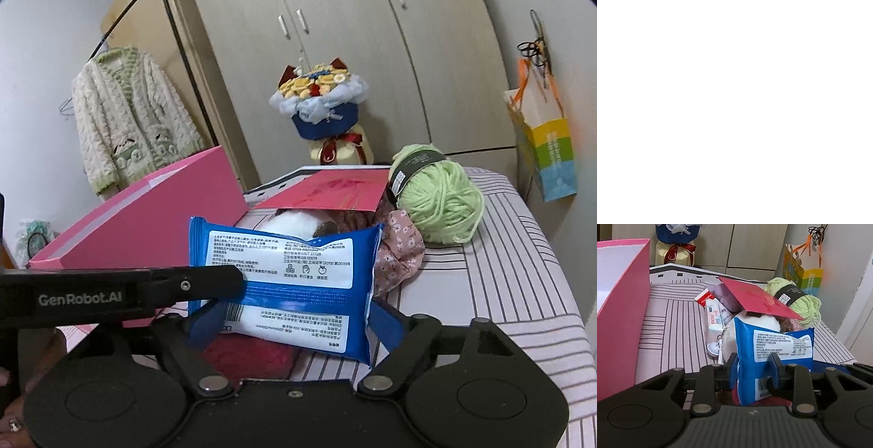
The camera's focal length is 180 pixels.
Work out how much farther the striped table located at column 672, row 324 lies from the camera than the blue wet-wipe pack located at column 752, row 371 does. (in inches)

5

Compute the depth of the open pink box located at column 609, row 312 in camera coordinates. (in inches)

4

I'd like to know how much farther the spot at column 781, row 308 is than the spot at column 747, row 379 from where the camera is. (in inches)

4

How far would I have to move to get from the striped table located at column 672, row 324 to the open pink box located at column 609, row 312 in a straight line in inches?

6

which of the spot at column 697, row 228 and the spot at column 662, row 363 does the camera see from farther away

spot at column 697, row 228

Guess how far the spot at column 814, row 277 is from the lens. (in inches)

26

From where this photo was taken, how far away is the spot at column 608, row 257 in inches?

10

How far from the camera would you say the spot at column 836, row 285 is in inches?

24

